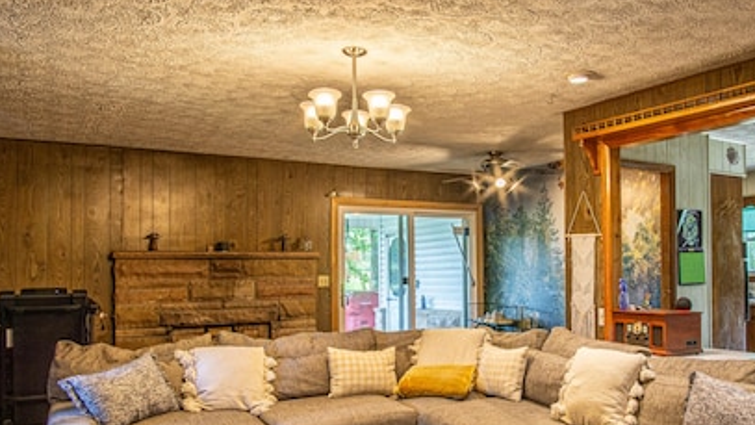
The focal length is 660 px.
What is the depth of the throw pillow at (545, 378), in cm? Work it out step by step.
Edges: (550, 353), (536, 403)
Real size ≈ 32.4 cm
Size in the image = √((550 − 536)² + (403 − 353)²) = 52 px
Depth = focal length × real size ÷ size in the image = 660 × 32.4 ÷ 52 = 411.2 cm
